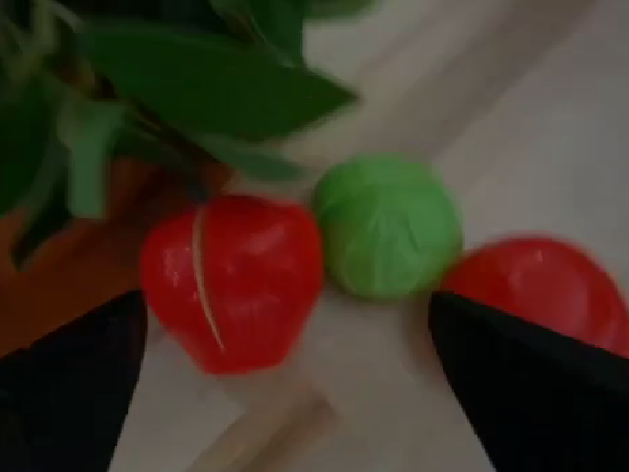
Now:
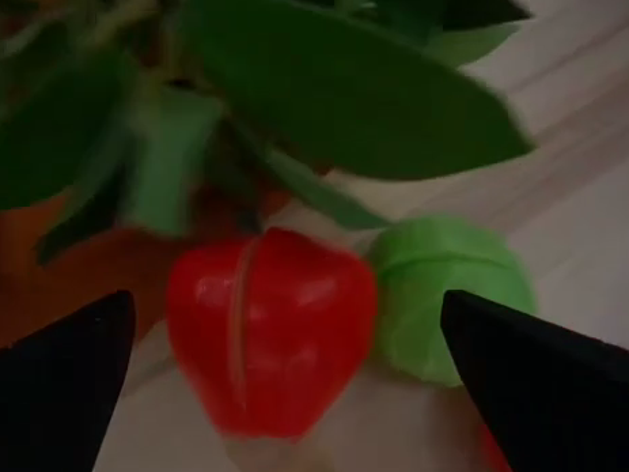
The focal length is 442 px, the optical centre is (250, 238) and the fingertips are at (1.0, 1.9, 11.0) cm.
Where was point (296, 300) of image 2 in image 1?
[250, 253]
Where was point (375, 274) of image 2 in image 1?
[316, 217]
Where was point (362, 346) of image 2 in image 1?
[314, 280]
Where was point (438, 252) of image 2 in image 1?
[365, 189]
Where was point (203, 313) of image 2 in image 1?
[173, 279]
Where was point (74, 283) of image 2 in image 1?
[59, 277]
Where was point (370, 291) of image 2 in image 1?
[313, 233]
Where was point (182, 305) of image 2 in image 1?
[155, 275]
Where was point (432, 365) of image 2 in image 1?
[380, 281]
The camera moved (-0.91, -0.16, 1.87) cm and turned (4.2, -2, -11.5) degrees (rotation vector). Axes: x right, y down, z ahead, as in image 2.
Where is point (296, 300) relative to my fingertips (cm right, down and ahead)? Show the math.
Match in image 1: (250, 253)
Lens distortion: small
Corrected for the turn = (250, 253) rotated by (-4.2, 2, 11.5) degrees = (259, 287)
Disparity in x = 259 - 296 = -37 px
Pixels from centre = 259 - 250 = 9 px
Depth = (focal length · move right - pixels from centre · move ahead) / disparity = (442 · (-0.91) - 9 · 1.87) / (-37) = (-402.22 - 16.83) / (-37) = -419.05 / (-37) = 11.3 cm
Right of the camera = (x - centre x) · depth / focal length = (296 - 250) · 11.3 / 442 = 1.2 cm
Down from the camera = (y - centre y) · depth / focal length = (300 - 238) · 11.3 / 442 = 1.6 cm
Offset = (right, down, depth) - fingertips = (1.2, 1.6, 11.3) - (1.0, 1.9, 11.0) = (0.2, -0.3, 0.3) cm
Would closing now pinch that exact spot? yes
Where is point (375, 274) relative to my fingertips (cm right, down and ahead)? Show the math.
Match in image 1: (316, 217)
Lens distortion: small
Corrected for the turn = (316, 217) rotated by (-4.2, 2, 11.5) degrees = (331, 264)
Disparity in x = 331 - 375 = -44 px
Pixels from centre = 331 - 250 = 81 px
Depth = (focal length · move right - pixels from centre · move ahead) / disparity = (442 · (-0.91) - 81 · 1.87) / (-44) = (-402.22 - 151.47) / (-44) = -553.69 / (-44) = 12.6 cm
Right of the camera = (x - centre x) · depth / focal length = (375 - 250) · 12.6 / 442 = 3.6 cm
Down from the camera = (y - centre y) · depth / focal length = (274 - 238) · 12.6 / 442 = 1.0 cm
Offset = (right, down, depth) - fingertips = (3.6, 1.0, 12.6) - (1.0, 1.9, 11.0) = (2.6, -0.9, 1.6) cm
Would closing now pinch that exact spot? no
